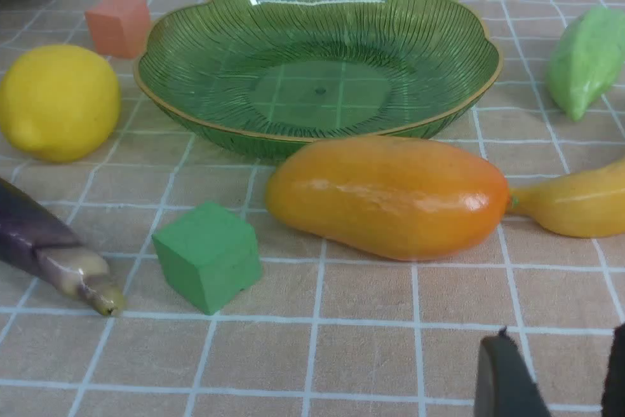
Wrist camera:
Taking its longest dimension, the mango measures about 11.8 centimetres.
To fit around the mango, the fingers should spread 6.0 centimetres.
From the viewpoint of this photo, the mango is 26.9 centimetres away.
